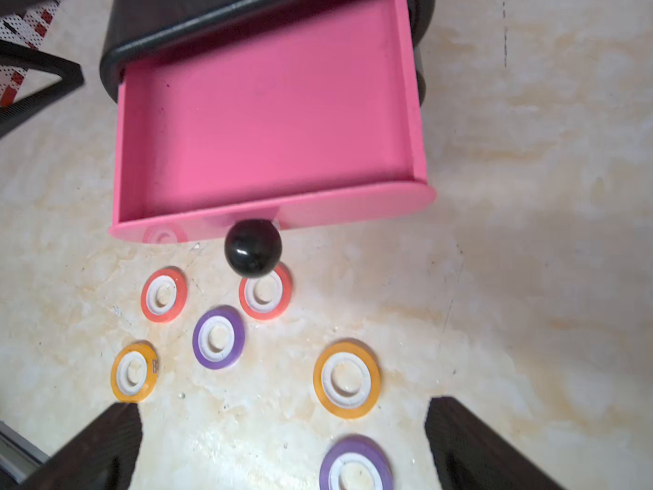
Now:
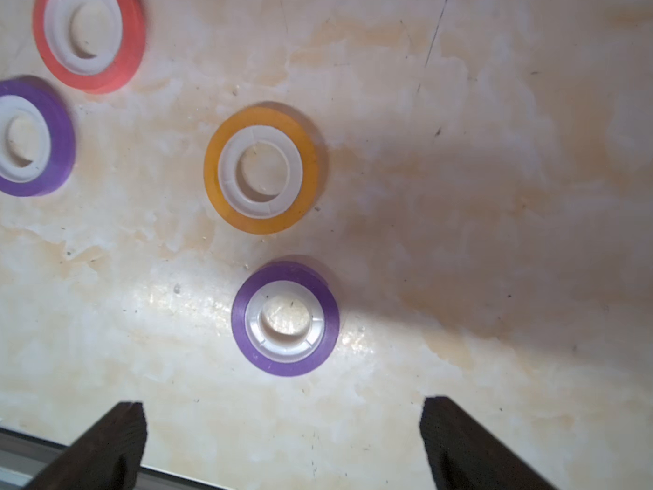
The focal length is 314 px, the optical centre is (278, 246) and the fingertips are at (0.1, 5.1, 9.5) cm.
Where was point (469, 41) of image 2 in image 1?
[467, 323]
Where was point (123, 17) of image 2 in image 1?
[283, 287]
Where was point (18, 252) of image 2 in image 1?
[196, 400]
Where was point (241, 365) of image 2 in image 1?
out of view
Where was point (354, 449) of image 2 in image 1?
out of view
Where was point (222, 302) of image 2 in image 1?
[314, 461]
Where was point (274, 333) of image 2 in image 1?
out of view
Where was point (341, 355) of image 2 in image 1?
out of view
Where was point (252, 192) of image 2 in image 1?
[339, 389]
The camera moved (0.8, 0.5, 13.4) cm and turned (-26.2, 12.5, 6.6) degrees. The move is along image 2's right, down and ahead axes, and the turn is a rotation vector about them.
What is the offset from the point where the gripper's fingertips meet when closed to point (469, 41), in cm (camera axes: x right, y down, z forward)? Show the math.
In image 1: (467, 323)
Lens distortion: small, but non-square pixels can throw off triangulation
Estimated depth: about 13.6 cm
Right of the camera: about 8.3 cm
Down from the camera: about -8.3 cm
Offset = (right, down, depth) - fingertips = (8.3, -8.3, 13.6) - (0.1, 5.1, 9.5) = (8.2, -13.4, 4.1) cm
Between the fingers? no
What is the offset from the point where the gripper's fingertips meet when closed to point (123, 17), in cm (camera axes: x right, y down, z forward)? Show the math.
In image 1: (283, 287)
Lens distortion: small, but non-square pixels can throw off triangulation
Estimated depth: about 14.6 cm
Right of the camera: about -7.3 cm
Down from the camera: about -9.9 cm
Offset = (right, down, depth) - fingertips = (-7.3, -9.9, 14.6) - (0.1, 5.1, 9.5) = (-7.4, -15.0, 5.1) cm
Between the fingers? no
